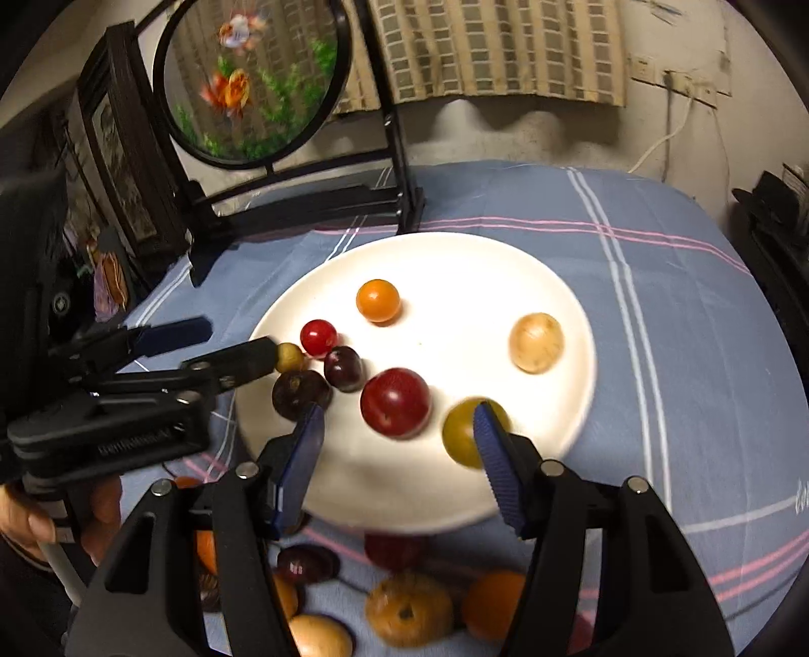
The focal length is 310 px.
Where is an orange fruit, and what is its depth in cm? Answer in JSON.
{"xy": [377, 297], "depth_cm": 24.1}
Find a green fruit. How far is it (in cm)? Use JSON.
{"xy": [456, 432], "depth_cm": 15.0}
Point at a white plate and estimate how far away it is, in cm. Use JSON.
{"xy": [464, 288], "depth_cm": 26.0}
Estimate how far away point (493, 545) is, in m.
0.133
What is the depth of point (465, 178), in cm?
41.6
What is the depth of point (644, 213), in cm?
27.4
